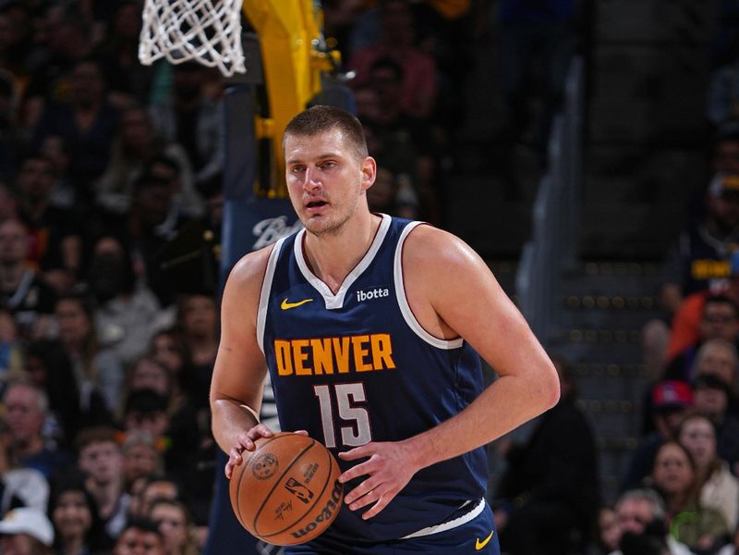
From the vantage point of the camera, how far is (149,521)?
600 inches

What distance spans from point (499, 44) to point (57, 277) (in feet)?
16.4

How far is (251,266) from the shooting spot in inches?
373

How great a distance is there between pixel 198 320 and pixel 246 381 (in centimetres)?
984

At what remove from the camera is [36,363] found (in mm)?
19500

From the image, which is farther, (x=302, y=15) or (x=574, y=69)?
(x=574, y=69)

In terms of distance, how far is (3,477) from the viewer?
55.7 feet

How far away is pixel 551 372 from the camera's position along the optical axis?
345 inches

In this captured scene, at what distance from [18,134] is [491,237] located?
4037 millimetres

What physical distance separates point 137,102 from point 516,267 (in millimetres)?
3434

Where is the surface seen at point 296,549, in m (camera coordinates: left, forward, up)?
(0.23, 9.20, -0.85)

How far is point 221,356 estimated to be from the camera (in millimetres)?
9539

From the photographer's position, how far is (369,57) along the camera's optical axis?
2367 centimetres

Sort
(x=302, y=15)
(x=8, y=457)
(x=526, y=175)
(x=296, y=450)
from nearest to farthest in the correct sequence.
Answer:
1. (x=296, y=450)
2. (x=302, y=15)
3. (x=8, y=457)
4. (x=526, y=175)

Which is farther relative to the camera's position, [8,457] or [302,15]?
[8,457]

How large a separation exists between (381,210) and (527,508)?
2.57 meters

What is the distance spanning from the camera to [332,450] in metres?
8.97

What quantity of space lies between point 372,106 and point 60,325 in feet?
9.94

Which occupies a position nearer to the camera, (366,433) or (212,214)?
(366,433)

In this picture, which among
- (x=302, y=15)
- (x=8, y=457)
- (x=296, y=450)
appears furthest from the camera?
(x=8, y=457)

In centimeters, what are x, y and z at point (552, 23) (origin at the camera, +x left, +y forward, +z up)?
(-149, 2387, 205)

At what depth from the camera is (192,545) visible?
15.7m

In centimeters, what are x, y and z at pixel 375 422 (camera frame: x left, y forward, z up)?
(-2, 891, -44)
